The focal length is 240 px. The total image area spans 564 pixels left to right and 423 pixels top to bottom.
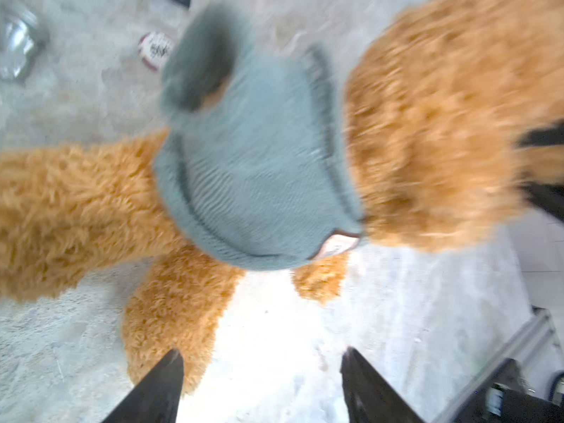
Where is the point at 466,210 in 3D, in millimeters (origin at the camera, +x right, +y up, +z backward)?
(80, 0, -111)

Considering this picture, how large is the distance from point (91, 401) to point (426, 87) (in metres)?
0.274

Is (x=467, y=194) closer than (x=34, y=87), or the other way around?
(x=467, y=194)

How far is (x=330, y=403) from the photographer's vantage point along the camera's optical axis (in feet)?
0.851

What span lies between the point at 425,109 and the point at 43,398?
0.922ft

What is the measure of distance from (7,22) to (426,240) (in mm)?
311

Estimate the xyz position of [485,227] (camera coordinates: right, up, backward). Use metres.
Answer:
(0.096, -0.007, -0.121)

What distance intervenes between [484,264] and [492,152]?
510 millimetres

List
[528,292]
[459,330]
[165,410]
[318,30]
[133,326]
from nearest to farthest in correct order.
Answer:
[165,410] → [133,326] → [318,30] → [459,330] → [528,292]

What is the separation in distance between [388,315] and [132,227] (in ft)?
1.111

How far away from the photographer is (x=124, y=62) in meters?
0.220

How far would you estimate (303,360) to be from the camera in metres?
0.253

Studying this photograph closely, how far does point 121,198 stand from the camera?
108 millimetres

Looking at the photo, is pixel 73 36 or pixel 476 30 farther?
pixel 73 36

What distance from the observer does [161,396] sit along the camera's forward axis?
67 millimetres

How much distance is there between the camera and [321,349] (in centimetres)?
26.8

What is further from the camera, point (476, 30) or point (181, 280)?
point (181, 280)

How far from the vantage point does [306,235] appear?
0.123m

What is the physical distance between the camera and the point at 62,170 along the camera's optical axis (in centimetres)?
9.8

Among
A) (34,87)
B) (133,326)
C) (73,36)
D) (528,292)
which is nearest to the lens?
(133,326)

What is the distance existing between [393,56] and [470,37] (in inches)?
1.09

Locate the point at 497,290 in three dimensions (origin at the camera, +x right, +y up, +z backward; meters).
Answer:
(0.427, -0.150, -0.505)

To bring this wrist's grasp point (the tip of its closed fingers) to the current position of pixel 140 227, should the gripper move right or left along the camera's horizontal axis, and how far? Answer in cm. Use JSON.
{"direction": "left", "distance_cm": 6.3}

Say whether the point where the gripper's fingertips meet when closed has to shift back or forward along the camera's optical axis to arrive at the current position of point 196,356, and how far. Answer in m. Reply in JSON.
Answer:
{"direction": "forward", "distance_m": 0.057}

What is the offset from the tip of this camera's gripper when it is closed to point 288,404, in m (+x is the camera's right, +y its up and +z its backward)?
(0.016, -0.130, -0.144)

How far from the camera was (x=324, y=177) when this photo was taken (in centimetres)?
11.4

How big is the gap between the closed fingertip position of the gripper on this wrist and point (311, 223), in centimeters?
6.3
